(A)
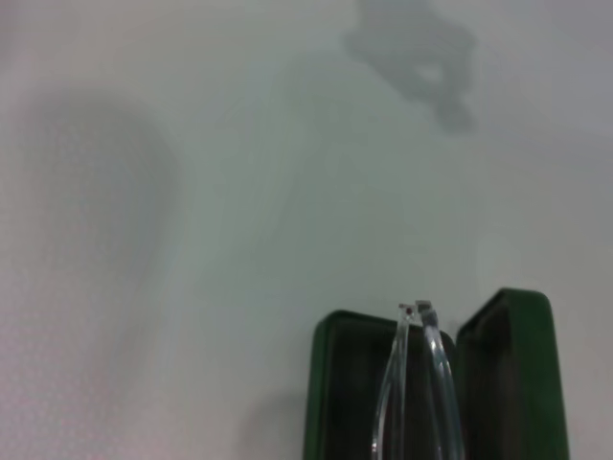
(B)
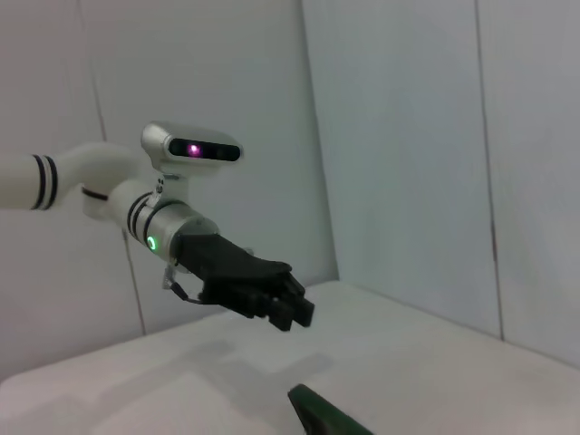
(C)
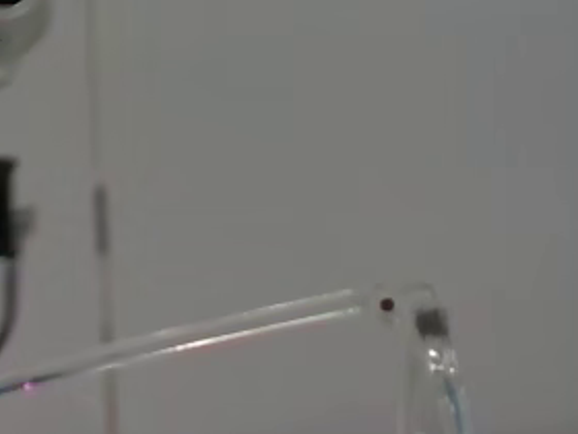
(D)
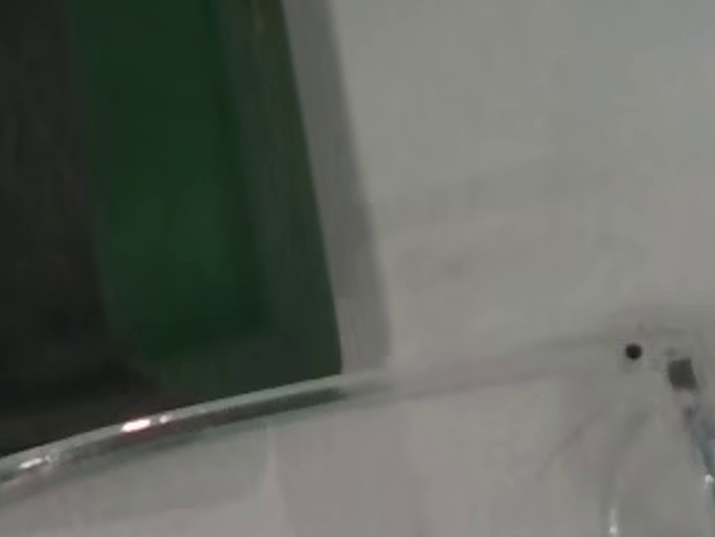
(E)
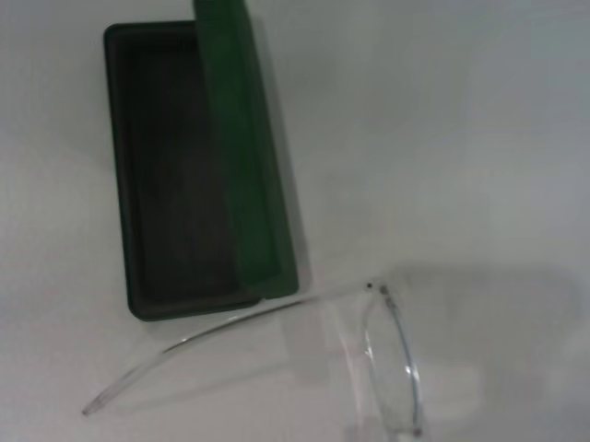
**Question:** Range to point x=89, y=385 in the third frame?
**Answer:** Approx. 855 millimetres.

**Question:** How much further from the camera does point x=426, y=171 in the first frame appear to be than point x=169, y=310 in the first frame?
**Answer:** Approx. 91 millimetres.

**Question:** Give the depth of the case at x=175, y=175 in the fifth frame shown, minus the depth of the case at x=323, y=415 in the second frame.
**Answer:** -161 millimetres.

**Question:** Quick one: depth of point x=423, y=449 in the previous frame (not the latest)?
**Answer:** Approx. 239 millimetres.

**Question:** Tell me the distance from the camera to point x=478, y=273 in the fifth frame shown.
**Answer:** Approx. 319 millimetres.

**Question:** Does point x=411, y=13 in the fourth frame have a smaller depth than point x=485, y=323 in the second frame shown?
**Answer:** Yes.

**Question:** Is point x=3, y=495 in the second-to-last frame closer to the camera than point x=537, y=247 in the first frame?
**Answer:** Yes.

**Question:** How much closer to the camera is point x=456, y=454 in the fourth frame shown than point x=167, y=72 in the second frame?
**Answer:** 670 millimetres.

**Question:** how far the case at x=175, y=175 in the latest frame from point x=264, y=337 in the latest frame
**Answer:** Approx. 99 millimetres.

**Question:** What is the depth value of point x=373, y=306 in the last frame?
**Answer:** Approx. 304 millimetres.

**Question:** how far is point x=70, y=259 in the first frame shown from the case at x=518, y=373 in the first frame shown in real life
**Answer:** Approx. 177 millimetres.

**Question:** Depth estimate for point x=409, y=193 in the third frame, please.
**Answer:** Approx. 876 millimetres.

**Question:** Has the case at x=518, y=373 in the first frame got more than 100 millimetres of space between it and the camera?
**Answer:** Yes.

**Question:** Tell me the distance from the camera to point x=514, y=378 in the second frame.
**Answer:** Approx. 630 millimetres.

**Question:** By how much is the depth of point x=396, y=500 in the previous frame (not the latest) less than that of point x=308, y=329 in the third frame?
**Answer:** 644 millimetres.

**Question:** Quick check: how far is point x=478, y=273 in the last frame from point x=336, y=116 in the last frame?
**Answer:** Approx. 123 millimetres.

